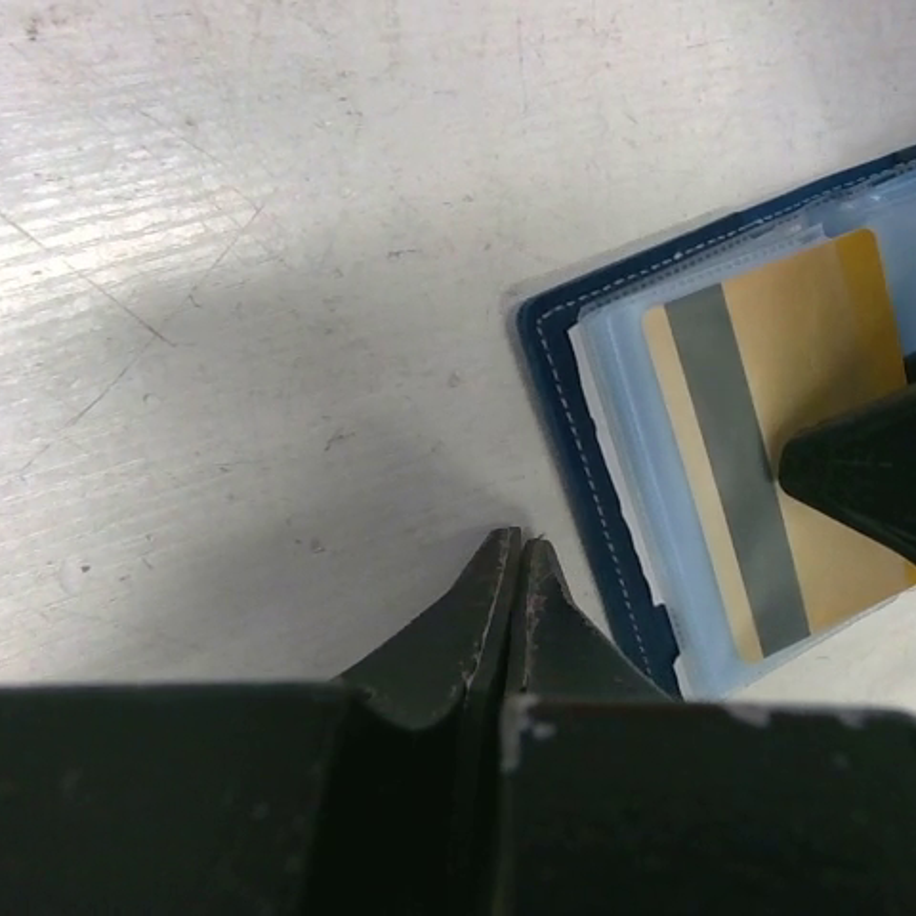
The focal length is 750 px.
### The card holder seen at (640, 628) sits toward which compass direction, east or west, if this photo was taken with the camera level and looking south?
west

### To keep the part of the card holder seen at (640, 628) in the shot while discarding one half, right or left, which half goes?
left

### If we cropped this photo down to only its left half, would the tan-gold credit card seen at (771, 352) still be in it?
no

